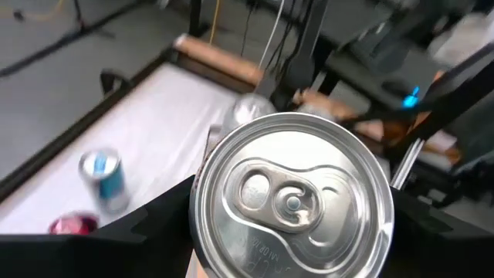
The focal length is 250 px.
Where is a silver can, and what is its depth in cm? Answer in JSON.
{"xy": [292, 215], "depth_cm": 6.8}
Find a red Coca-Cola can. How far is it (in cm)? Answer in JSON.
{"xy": [74, 223], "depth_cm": 35.7}
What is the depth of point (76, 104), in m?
1.552
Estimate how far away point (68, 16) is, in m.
2.042
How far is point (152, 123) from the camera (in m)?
0.586
